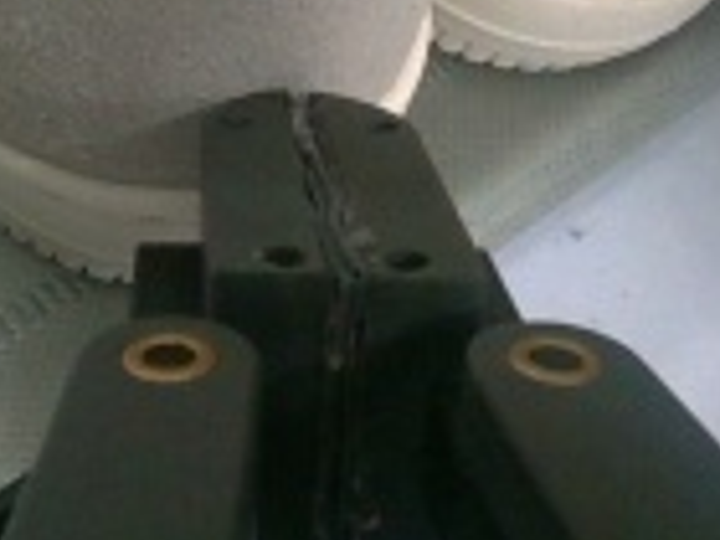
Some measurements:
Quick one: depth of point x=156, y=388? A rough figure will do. Approx. 0.07 m.
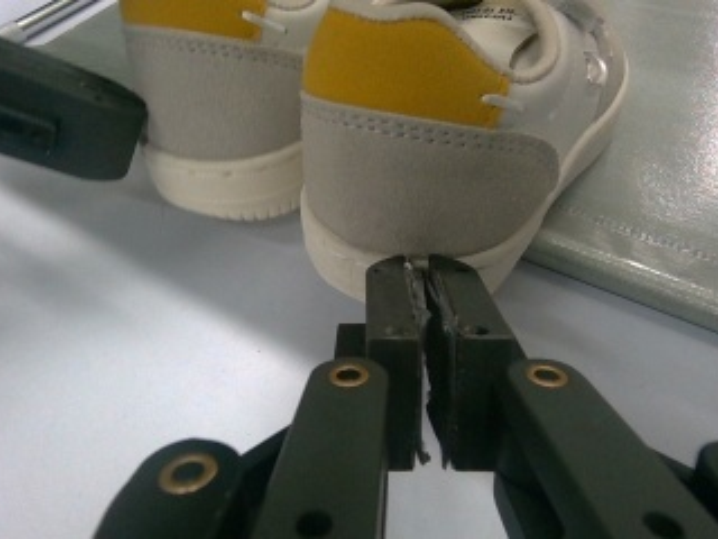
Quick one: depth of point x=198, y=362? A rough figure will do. Approx. 0.15 m.
